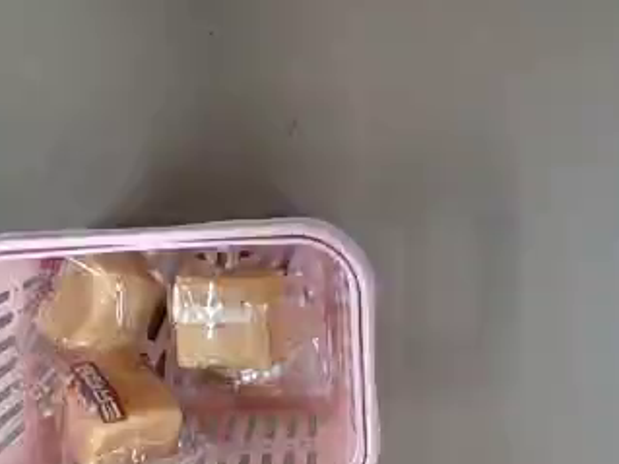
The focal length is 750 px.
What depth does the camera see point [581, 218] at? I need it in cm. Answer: Approx. 61.0 cm.
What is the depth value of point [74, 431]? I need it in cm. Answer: Approx. 54.6 cm.
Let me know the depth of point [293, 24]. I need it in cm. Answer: Approx. 59.3 cm.
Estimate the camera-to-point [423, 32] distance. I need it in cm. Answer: Approx. 59.0 cm.
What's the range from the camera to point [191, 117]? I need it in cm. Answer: Approx. 60.8 cm.
